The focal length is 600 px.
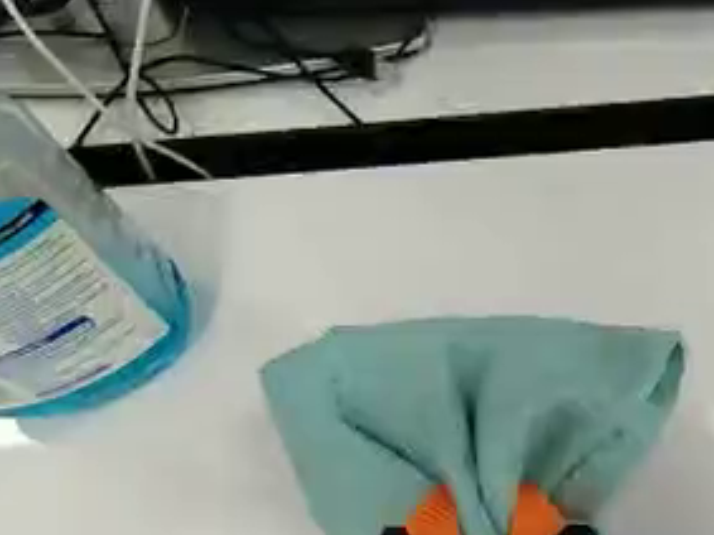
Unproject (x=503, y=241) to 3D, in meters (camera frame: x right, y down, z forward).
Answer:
(0.073, -0.013, 0.304)

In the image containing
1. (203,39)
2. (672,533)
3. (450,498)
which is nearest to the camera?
(450,498)

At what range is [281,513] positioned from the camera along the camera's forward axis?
0.252 meters

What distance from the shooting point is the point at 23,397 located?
28.3 centimetres

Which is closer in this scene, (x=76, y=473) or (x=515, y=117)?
(x=76, y=473)

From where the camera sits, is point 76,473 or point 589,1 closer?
point 76,473

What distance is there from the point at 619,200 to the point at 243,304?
0.195m

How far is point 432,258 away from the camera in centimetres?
30.8

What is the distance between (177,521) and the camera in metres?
0.262

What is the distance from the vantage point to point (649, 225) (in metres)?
0.288

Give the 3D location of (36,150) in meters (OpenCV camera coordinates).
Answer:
(-0.104, -0.035, 0.238)

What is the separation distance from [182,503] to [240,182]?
17.7cm

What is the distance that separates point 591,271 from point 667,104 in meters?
0.111

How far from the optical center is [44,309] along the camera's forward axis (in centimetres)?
25.5

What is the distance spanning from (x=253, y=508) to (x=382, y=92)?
237 millimetres

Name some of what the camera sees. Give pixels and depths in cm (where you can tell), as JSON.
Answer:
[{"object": "spray bottle", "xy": [3, 309], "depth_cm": 24.8}, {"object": "green towel", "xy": [488, 379]}]

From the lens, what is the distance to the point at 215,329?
31.5cm

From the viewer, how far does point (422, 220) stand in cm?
32.3
